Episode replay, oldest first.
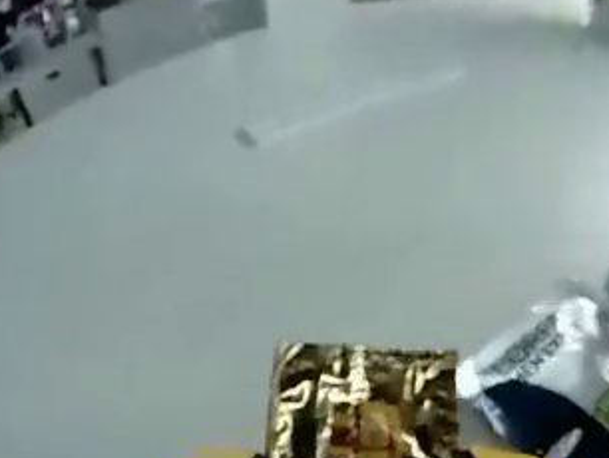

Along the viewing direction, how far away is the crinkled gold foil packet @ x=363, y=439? 116 mm.
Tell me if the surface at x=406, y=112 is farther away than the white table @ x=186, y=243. Yep.
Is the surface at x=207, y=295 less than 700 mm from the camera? Yep.
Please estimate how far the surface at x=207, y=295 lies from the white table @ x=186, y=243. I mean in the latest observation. 64 mm.
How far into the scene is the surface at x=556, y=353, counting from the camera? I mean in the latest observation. 182 mm.
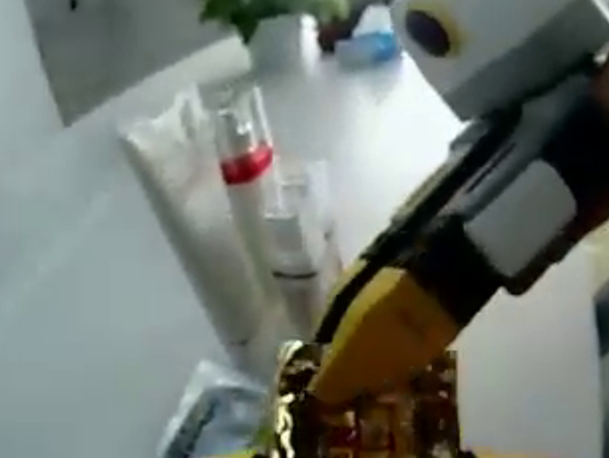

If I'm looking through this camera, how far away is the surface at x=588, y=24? 113 mm.
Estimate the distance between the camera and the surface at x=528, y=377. 227 mm.
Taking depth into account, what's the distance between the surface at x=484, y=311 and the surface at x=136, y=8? 2950 mm.
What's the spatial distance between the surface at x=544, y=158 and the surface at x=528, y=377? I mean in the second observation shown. 181 mm.
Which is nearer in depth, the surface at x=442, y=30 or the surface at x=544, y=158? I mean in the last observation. The surface at x=544, y=158.
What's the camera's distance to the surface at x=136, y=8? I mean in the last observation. 2424 mm.
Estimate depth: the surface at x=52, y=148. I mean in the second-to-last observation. 594 mm.
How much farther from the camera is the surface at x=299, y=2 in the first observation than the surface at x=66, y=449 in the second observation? 2215 mm.
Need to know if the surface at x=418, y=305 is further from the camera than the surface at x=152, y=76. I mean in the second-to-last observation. Nope.
